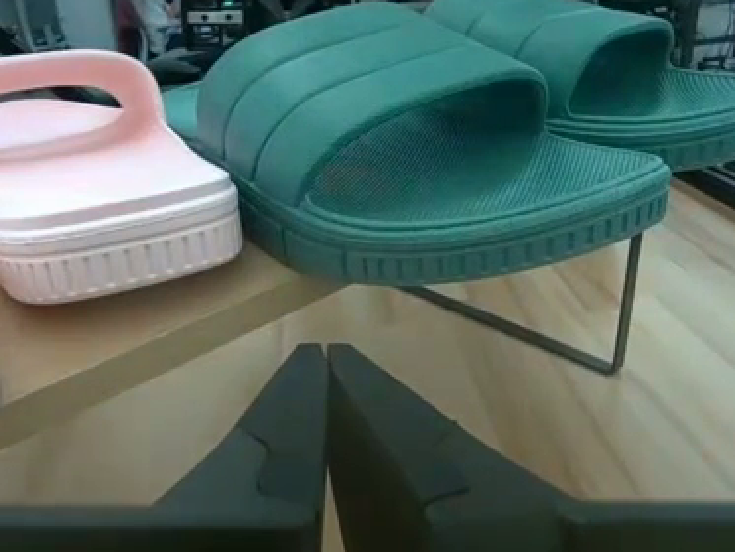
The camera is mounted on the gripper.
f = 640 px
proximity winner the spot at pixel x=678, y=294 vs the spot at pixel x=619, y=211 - The spot at pixel x=619, y=211
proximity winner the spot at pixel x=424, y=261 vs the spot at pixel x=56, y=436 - The spot at pixel x=424, y=261
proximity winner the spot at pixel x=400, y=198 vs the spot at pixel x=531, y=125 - The spot at pixel x=400, y=198
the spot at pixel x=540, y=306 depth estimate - 45.8 centimeters
